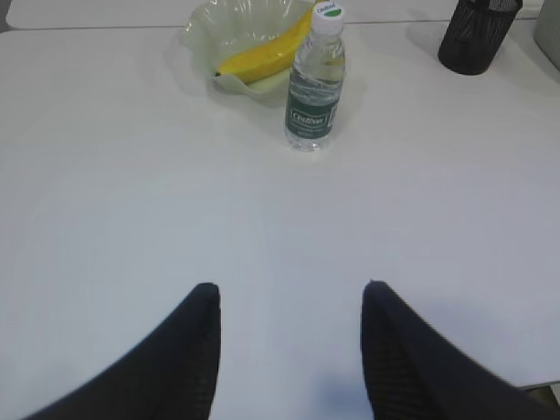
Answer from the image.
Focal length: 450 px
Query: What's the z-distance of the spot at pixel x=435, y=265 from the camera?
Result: 18.4 in.
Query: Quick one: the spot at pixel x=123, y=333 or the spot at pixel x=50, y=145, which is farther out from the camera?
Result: Farther: the spot at pixel x=50, y=145
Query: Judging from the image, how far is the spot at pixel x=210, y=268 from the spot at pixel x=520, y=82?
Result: Estimated: 20.8 in.
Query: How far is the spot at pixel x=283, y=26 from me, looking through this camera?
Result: 25.8 in or so.
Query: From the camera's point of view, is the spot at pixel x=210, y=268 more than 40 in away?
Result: no
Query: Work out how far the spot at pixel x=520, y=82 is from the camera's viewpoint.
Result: I'd estimate 25.8 in.
